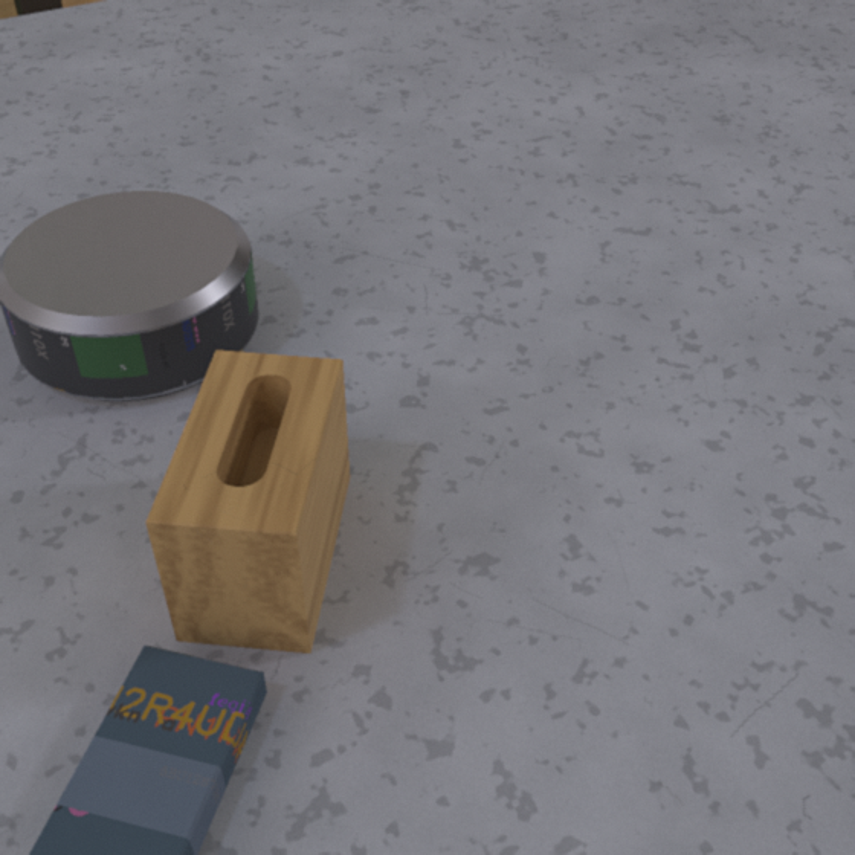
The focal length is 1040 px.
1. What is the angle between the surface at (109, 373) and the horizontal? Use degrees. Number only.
90
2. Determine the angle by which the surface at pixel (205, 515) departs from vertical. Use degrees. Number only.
90
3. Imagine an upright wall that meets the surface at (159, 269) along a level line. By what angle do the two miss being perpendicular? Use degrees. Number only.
0
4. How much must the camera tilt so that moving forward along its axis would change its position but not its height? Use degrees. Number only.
43
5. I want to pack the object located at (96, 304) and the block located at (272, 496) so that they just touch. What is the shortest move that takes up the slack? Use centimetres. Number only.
3.9
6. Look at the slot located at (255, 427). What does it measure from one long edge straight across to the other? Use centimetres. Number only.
1.2
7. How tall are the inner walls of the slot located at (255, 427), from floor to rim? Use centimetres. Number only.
2.0
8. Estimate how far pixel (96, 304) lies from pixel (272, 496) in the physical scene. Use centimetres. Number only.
11.6
